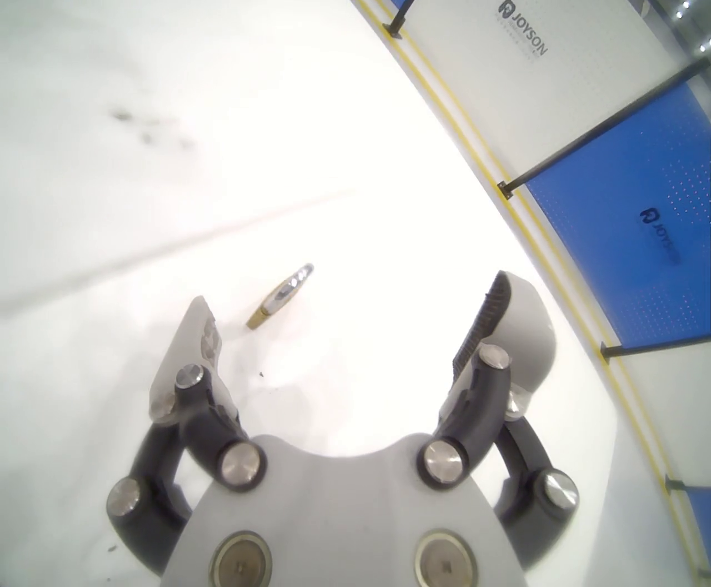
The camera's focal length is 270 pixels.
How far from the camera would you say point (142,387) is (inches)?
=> 6.1 in
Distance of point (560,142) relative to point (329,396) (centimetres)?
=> 215.4 cm
